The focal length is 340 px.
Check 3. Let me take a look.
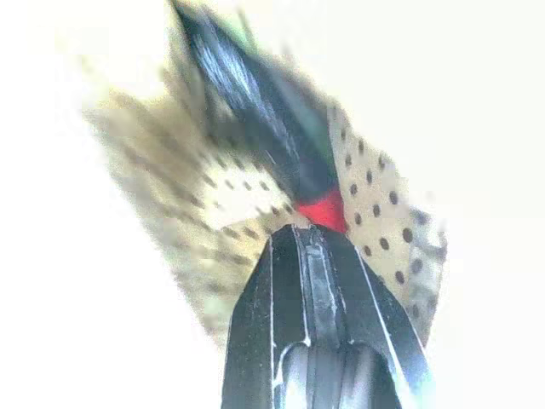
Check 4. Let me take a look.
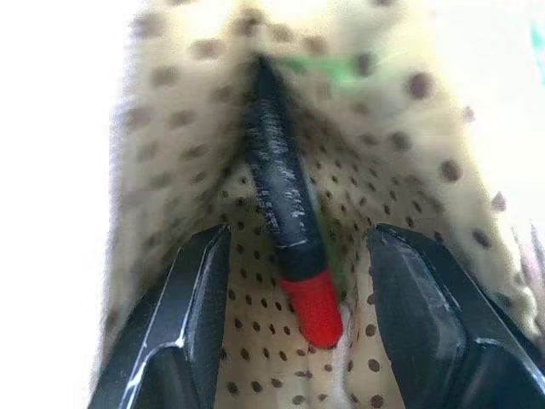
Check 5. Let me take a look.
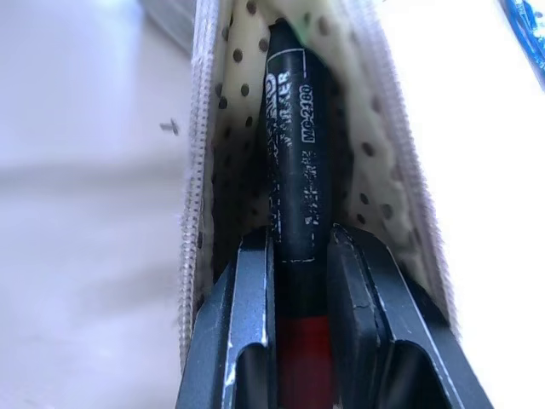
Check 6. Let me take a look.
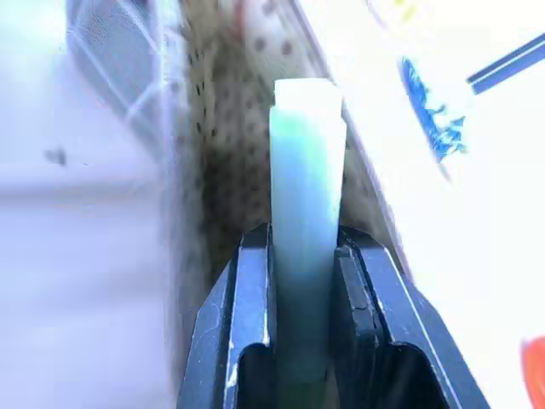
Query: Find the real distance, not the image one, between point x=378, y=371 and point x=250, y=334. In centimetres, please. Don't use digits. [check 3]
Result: two centimetres
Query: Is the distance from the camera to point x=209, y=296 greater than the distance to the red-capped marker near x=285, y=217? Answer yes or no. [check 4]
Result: no
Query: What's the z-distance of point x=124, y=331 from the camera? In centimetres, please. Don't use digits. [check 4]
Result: six centimetres
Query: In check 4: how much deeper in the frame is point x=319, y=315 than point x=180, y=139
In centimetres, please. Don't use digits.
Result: four centimetres
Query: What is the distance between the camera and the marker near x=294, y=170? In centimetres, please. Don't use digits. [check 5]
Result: nine centimetres
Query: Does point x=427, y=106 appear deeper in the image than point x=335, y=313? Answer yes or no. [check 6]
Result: yes
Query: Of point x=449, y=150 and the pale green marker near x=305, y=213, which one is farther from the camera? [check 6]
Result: point x=449, y=150
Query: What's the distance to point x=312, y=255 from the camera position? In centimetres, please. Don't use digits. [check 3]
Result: seven centimetres
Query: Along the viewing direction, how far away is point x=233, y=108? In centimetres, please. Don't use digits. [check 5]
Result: ten centimetres
